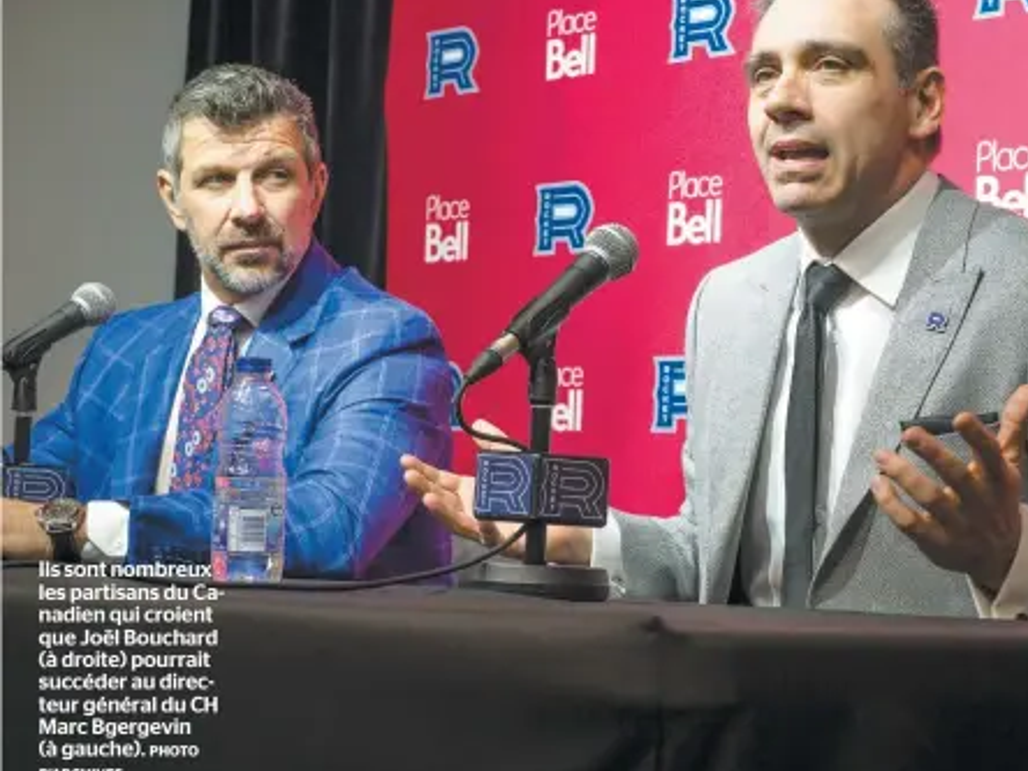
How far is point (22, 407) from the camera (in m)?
2.430
